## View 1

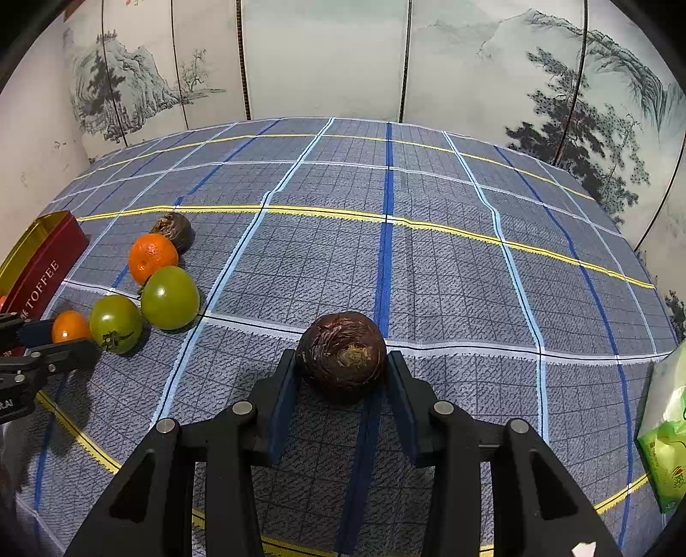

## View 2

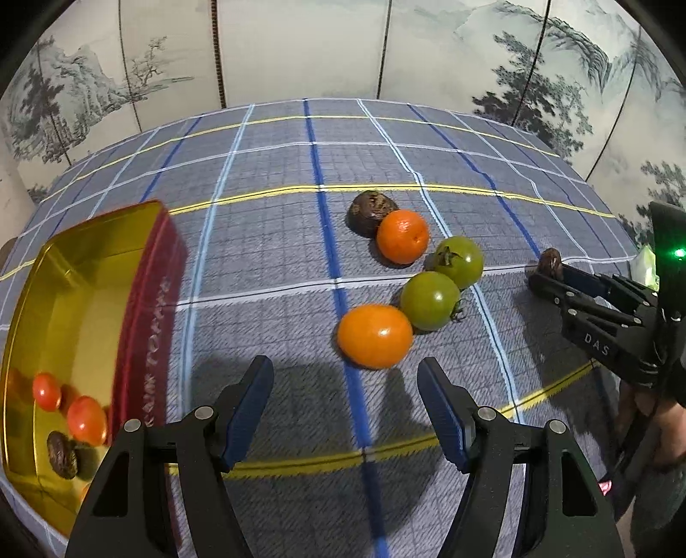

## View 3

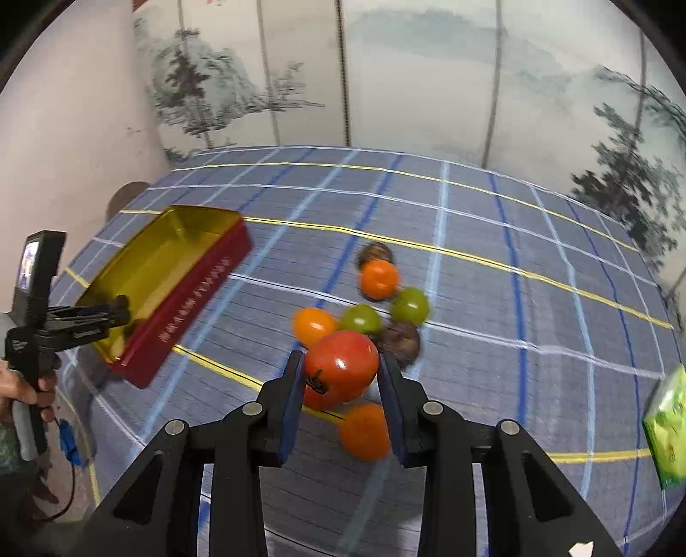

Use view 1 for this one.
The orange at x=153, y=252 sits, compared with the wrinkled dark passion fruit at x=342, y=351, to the left in the photo.
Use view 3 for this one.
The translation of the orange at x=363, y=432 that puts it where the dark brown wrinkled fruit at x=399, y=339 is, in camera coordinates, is 3.1cm right, 5.2cm up and 4.9cm forward.
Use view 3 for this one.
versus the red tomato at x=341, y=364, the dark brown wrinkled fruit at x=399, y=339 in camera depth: farther
